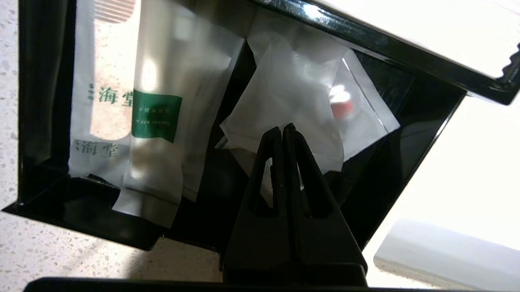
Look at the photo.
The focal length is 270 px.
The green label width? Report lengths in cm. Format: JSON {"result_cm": 2.5}
